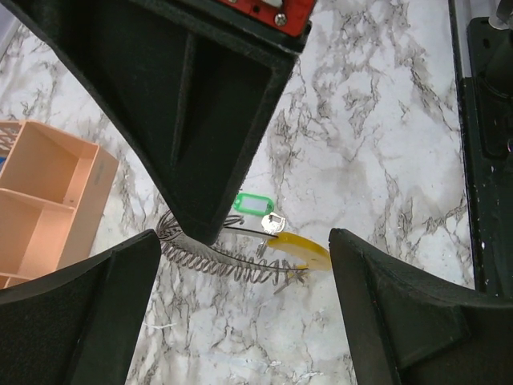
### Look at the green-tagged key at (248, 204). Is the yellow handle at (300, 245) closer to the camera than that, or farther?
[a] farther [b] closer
b

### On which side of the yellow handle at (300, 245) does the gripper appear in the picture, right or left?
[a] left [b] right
a

